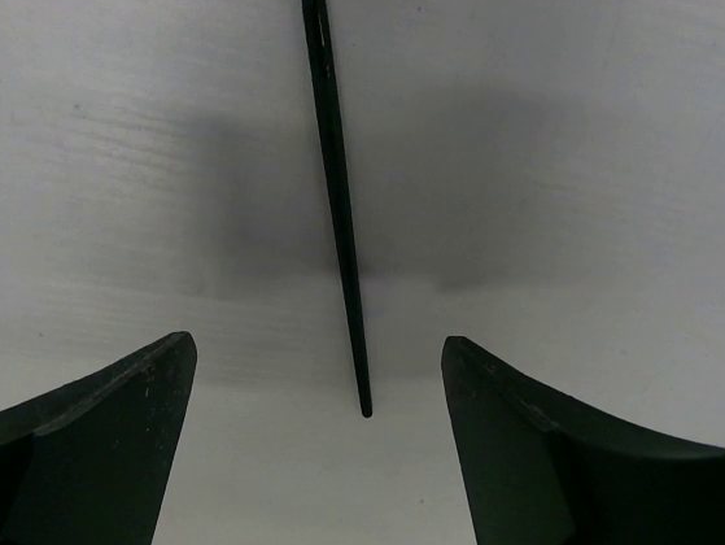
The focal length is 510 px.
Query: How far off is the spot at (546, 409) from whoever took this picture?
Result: about 8.9 centimeters
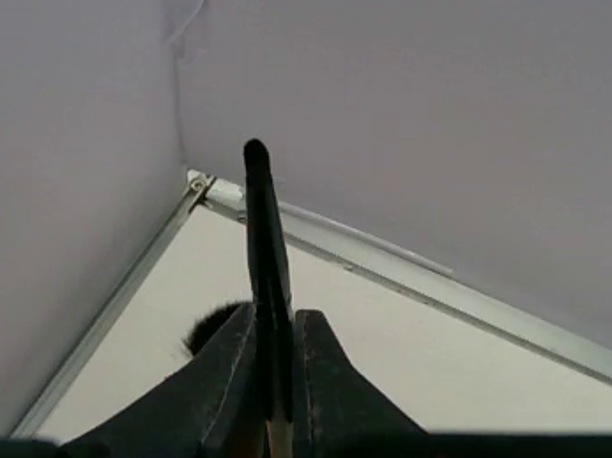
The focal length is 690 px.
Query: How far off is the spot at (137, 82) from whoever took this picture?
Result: about 42.3 centimeters
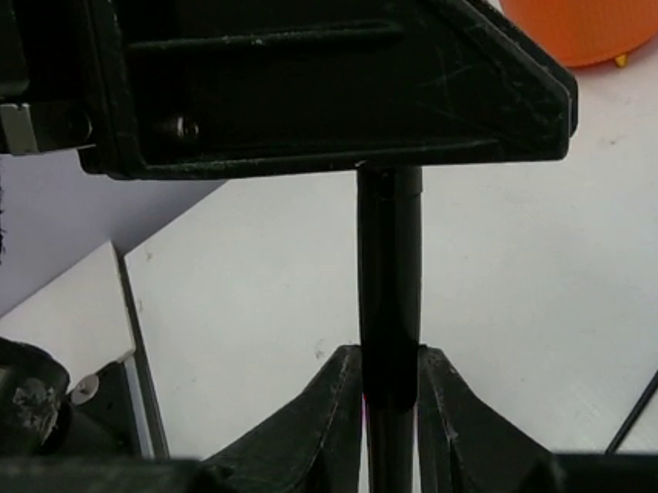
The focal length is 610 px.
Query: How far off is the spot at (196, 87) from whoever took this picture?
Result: about 11.8 centimeters
